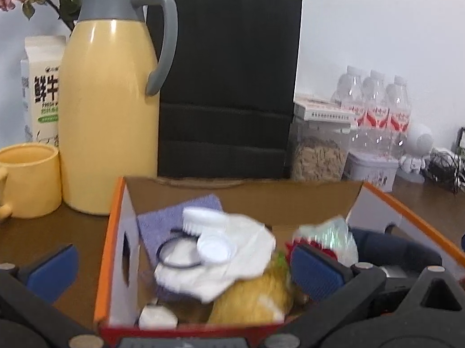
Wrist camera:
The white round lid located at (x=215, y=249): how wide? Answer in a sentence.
I'd put it at 3.0 centimeters.
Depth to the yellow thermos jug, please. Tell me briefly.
Somewhere near 38.0 centimeters.
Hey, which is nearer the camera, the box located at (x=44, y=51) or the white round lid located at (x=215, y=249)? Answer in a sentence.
It's the white round lid.
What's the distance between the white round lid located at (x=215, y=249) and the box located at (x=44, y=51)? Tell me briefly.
39.4 centimeters
